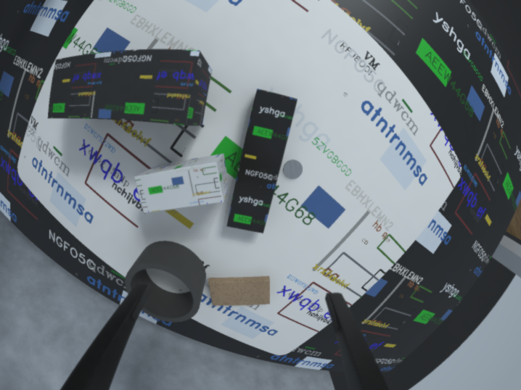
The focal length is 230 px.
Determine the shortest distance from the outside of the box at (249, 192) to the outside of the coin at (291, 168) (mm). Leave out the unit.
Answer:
7
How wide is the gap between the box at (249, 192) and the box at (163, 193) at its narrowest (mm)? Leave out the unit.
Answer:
6
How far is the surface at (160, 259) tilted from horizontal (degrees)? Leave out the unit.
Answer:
89
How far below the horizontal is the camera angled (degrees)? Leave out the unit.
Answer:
73
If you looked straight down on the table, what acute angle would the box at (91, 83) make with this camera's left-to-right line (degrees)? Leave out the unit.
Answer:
10
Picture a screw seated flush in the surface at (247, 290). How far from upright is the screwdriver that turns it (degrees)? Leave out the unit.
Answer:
0
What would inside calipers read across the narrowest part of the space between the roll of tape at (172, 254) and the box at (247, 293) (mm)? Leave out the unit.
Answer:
4
